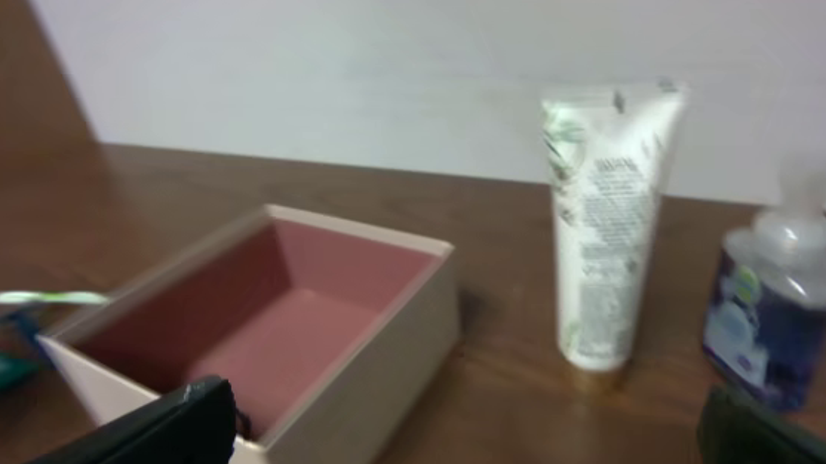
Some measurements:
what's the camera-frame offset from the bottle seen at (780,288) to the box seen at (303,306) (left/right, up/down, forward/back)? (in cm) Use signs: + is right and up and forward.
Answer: -33.7, -3.2, 16.8
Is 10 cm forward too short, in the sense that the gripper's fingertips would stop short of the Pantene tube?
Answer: Yes.
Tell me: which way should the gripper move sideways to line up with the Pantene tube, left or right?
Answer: right
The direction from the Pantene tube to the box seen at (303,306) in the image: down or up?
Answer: down
